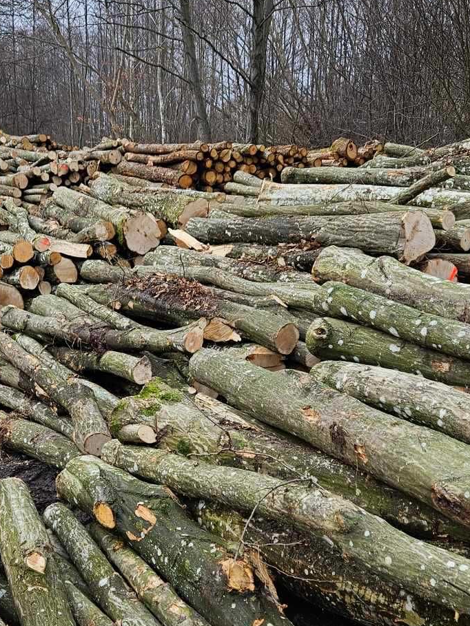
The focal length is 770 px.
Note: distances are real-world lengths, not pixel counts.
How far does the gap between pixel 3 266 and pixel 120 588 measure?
5188 mm

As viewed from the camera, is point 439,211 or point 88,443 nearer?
point 88,443

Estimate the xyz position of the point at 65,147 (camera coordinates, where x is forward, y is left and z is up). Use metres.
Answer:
(17.52, 3.84, 3.69)

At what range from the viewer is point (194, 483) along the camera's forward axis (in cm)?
381

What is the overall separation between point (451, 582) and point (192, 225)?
218 inches

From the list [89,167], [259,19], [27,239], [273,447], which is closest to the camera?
[273,447]

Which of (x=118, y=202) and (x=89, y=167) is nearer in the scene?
(x=118, y=202)

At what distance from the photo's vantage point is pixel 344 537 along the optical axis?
3.06m

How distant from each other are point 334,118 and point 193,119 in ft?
34.3

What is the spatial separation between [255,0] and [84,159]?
20.2 ft

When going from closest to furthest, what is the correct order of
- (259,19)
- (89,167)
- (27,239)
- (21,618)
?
(21,618)
(27,239)
(89,167)
(259,19)

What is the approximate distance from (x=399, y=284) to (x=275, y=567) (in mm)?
2167

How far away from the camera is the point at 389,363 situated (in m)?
4.51

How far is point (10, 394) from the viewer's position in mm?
6471

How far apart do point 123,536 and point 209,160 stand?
27.5ft

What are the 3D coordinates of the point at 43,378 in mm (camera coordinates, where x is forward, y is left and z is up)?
(6111, 1544, -532)

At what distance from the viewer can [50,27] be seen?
27326 mm

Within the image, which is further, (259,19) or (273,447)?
(259,19)

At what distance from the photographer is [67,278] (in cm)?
782

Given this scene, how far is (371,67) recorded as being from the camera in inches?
645

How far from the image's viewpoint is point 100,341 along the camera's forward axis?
6135 millimetres

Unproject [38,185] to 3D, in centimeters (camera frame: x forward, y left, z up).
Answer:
(1261, 320, 205)

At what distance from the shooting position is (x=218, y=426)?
422 centimetres
